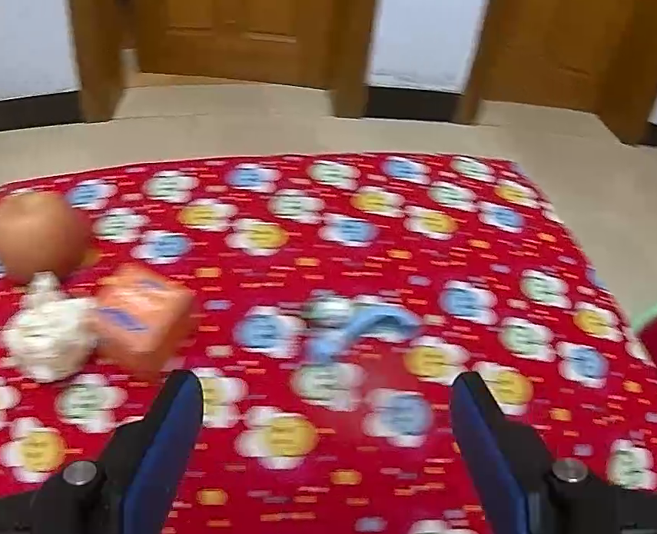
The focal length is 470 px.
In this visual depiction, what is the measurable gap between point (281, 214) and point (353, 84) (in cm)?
126.2

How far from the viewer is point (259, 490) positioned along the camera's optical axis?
0.228 metres

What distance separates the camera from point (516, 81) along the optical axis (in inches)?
69.54

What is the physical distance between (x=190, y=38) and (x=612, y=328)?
1.721 m

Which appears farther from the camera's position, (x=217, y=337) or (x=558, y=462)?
(x=217, y=337)

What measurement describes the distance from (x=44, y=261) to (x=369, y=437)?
24.0cm

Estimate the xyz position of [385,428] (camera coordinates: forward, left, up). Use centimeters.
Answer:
(26.0, -3.3, -9.3)

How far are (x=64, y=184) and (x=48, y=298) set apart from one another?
0.170 metres

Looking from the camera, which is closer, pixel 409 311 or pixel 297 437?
pixel 297 437

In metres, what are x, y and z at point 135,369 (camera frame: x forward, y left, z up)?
(0.254, 0.112, -0.060)

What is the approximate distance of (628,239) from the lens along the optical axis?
1.307 metres

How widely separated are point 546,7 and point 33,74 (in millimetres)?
1908

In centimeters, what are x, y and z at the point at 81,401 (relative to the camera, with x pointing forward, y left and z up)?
(24.7, 14.7, -8.1)

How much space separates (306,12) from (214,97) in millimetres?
451

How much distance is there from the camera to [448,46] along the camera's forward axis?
1417 millimetres

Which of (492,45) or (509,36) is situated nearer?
(492,45)

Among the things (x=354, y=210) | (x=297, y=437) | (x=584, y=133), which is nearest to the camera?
(x=297, y=437)

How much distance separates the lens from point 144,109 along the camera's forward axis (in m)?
1.526

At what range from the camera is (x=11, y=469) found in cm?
20.8

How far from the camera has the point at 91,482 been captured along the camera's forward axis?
0.069m

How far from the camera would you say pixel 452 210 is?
15.96 inches

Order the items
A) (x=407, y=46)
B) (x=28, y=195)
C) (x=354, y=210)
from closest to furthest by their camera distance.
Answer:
(x=28, y=195)
(x=354, y=210)
(x=407, y=46)

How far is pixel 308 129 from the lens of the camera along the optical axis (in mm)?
1504
